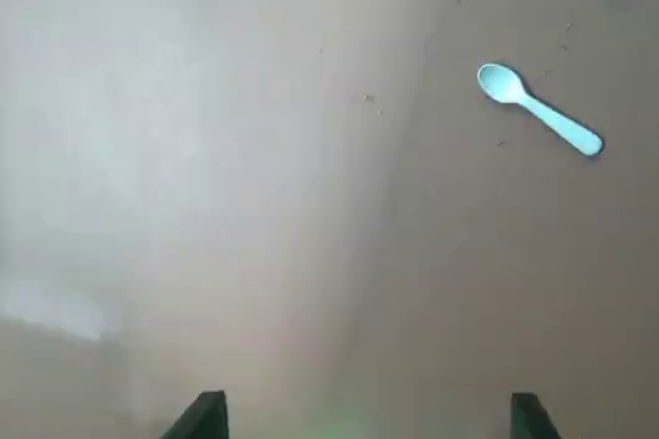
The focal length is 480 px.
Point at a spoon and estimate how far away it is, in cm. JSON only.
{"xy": [501, 83], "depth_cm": 51.5}
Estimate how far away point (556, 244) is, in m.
0.565
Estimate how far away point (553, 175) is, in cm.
54.1
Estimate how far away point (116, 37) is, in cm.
54.8
